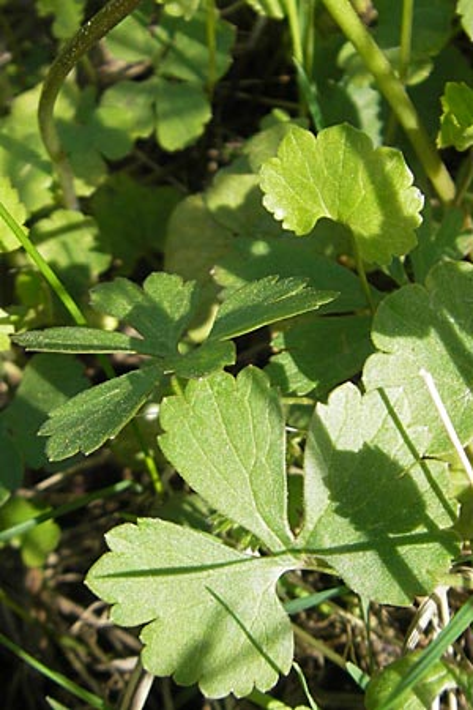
[request] In this picture, how far from the camera is the thin stalk near (363,276)? I need it in cm.
[reply] Approx. 27.8 centimeters.
[request] What is the longest dimension of the green leaf near (376,497)? I need it in cm.
[reply] Approx. 3.6 centimeters.
[request] What would a ruler say the sunlit leaf near (344,190) is, lengthwise? I need it in cm.
[reply] Approx. 2.7 centimeters.
